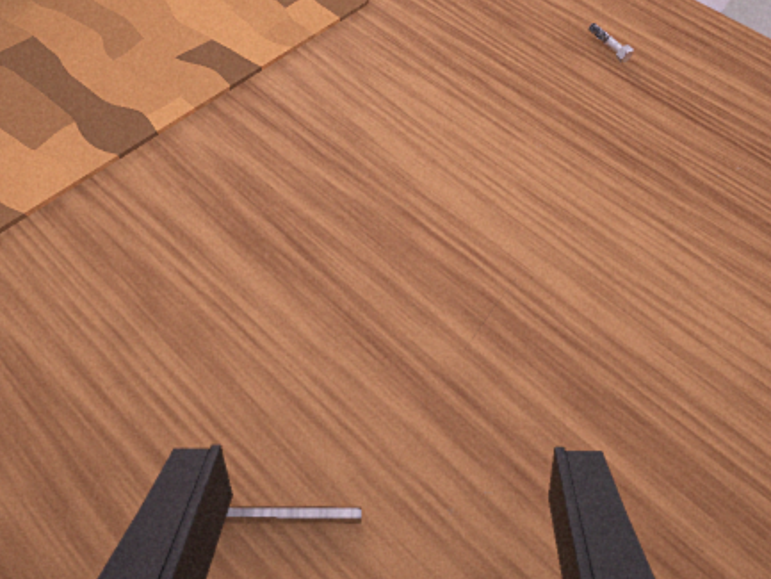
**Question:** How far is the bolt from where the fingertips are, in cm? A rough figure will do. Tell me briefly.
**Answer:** About 20 cm straight-line.

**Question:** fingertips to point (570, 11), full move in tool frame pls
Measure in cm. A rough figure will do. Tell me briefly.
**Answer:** 7 cm right, 5 cm up and 21 cm forward to reach point (570, 11).

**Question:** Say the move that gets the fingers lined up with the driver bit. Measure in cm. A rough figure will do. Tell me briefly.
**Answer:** 2 cm left and 2 cm down to line up with the driver bit.

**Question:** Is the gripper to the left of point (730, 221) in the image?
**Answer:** Yes.

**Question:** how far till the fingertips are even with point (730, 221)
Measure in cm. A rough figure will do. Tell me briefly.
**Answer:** About 10 cm.

